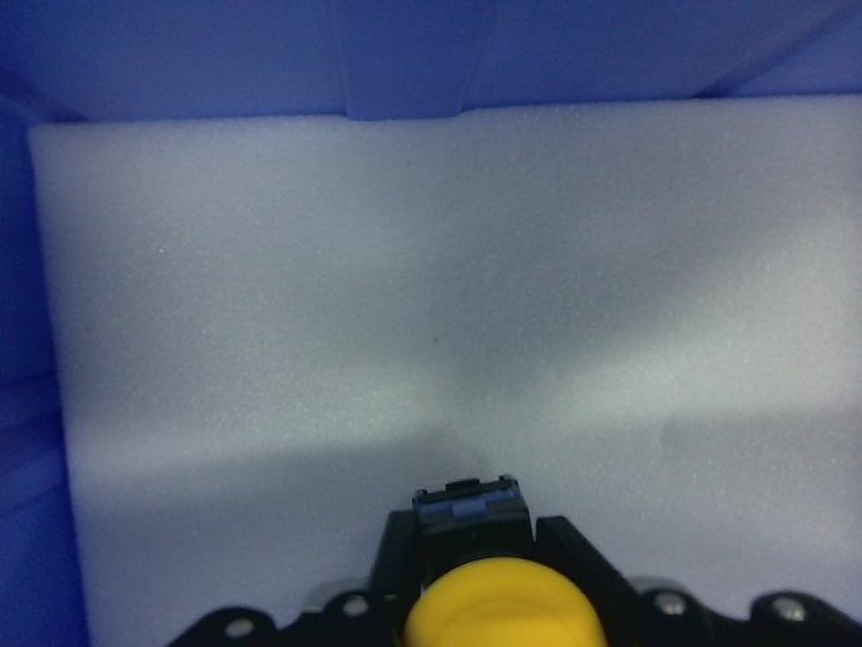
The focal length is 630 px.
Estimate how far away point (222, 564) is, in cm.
19.1
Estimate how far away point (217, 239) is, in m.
0.188
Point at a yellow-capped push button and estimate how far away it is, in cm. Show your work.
Pixel: (501, 613)
Edge pixels: (416, 601), (589, 601)
Size in pixels = 589 - 416 = 173 px
Physical size ~ 3.1 cm
Distance = focal length * physical size / size in pixels = 630 * 3.1 / 173 = 11.3 cm
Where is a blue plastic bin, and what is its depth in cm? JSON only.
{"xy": [403, 53], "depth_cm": 14.3}
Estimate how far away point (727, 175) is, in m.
0.197
